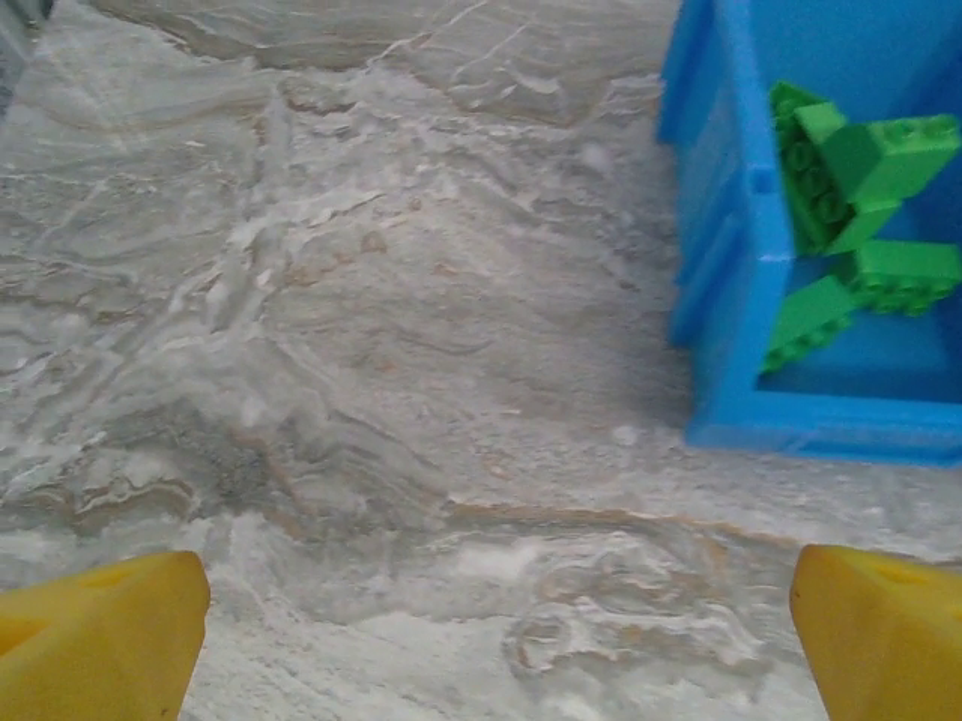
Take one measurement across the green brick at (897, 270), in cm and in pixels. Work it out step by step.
Actual size ≈ 3.5 cm
Endpoints: (895, 312), (899, 240)
Apparent size = sqrt((899 - 895)^2 + (312 - 240)^2) = 72 px
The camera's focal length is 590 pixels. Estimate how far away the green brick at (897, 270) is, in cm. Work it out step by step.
Depth = focal length * actual size / apparent size = 590 * 3.5 / 72 = 28.7 cm
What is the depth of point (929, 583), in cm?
7.5
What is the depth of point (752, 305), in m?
0.194
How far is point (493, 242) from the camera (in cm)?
32.3
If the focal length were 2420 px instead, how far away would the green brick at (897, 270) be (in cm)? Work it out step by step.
Depth = focal length * actual size / apparent size = 2420 * 3.5 / 72 = 117.6 cm
